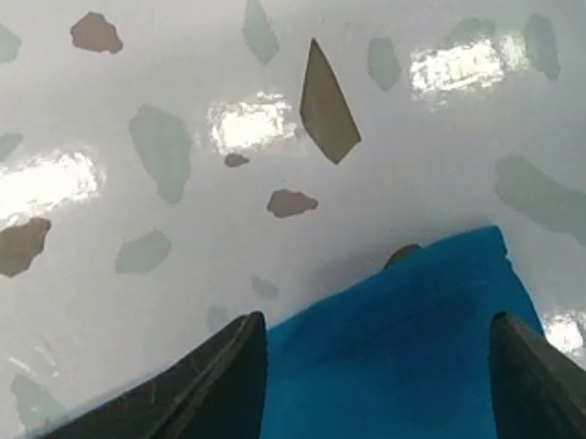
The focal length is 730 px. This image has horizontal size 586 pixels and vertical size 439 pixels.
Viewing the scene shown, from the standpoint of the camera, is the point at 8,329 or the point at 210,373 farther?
the point at 8,329

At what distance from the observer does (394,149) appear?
0.165 meters

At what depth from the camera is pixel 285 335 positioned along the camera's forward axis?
172mm

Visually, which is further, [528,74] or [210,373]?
[528,74]

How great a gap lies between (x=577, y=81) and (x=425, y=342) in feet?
0.231

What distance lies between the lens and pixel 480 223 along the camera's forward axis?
16.6cm

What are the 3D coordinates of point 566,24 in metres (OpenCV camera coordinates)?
(0.061, -0.044, 0.158)

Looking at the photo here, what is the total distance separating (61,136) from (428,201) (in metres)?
0.084

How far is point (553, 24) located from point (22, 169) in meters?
0.124

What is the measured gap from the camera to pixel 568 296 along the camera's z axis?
0.167 metres

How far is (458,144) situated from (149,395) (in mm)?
94

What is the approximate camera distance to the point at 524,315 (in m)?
0.168

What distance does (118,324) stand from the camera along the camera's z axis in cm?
17.5

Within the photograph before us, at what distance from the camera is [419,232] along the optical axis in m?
0.167

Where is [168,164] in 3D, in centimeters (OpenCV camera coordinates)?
(-2.8, -1.2, 16.9)

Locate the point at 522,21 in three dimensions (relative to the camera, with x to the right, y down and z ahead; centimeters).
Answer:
(5.1, -4.5, 15.8)

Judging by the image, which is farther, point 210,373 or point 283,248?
point 283,248

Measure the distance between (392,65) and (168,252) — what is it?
67 mm

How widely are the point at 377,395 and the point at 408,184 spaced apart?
52 mm

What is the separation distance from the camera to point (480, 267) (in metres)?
0.167

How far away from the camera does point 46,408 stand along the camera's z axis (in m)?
0.180
